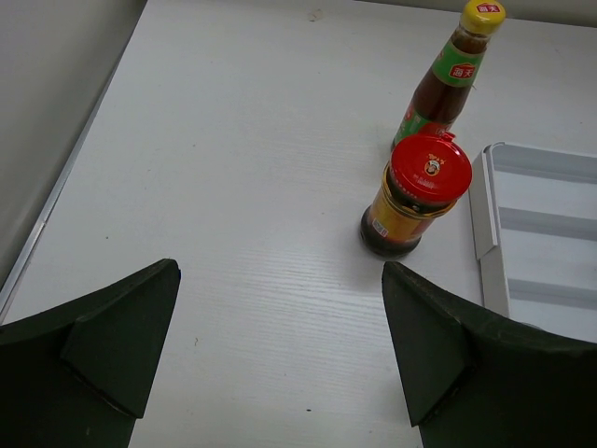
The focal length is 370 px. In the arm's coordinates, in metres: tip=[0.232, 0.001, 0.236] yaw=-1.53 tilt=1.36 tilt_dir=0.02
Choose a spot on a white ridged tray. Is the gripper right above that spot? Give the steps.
White ridged tray: at (534, 195)
Where the gripper would land: (269, 354)
Error right in the picture ≈ 0.313 m
Error up in the picture ≈ 0.183 m
Picture right, in the arm's axes = (cos(yaw), sin(yaw)) = (cos(-1.53), sin(-1.53)) = (0.041, -0.999)
Picture up, in the arm's axes = (-sin(yaw), cos(yaw)) = (0.999, 0.041)
Move = error right × picture right + error up × picture up = 0.313 × (0.041, -0.999) + 0.183 × (0.999, 0.041) = (0.196, -0.305) m
Goal = tip + move = (0.232, 0.001) + (0.196, -0.305) = (0.428, -0.304) m
Length of the move = √(0.196² + (-0.305)²) = 0.363 m
Lined up (within 0.02 m)? 0.363 ≥ 0.02, so no
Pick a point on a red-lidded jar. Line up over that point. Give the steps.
Red-lidded jar: at (427, 173)
Where the gripper would land: (269, 354)
Error right in the picture ≈ 0.118 m
Error up in the picture ≈ 0.116 m
Picture right, in the arm's axes = (cos(yaw), sin(yaw)) = (cos(-1.53), sin(-1.53)) = (0.041, -0.999)
Picture up, in the arm's axes = (-sin(yaw), cos(yaw)) = (0.999, 0.041)
Move = error right × picture right + error up × picture up = 0.118 × (0.041, -0.999) + 0.116 × (0.999, 0.041) = (0.121, -0.113) m
Goal = tip + move = (0.232, 0.001) + (0.121, -0.113) = (0.353, -0.112) m
Length of the move = √(0.121² + (-0.113)²) = 0.166 m
Already lined up (within 0.02 m)? 0.166 ≥ 0.02, so no
